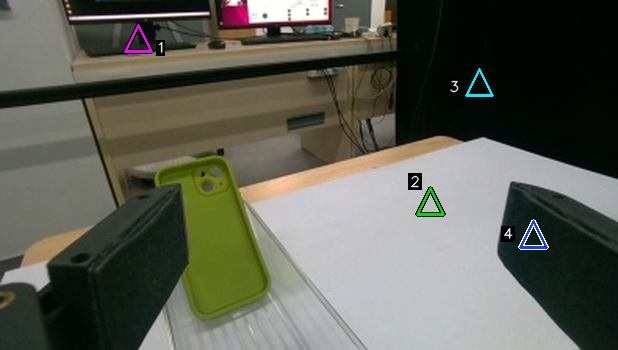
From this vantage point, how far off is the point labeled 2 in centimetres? about 48.5 centimeters
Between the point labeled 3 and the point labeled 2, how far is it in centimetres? about 125.3 centimeters
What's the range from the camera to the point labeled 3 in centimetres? about 150.1 centimeters
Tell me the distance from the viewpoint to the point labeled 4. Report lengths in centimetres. about 8.1 centimeters
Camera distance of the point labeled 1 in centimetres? about 183.5 centimeters
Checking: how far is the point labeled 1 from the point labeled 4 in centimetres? about 215.1 centimeters
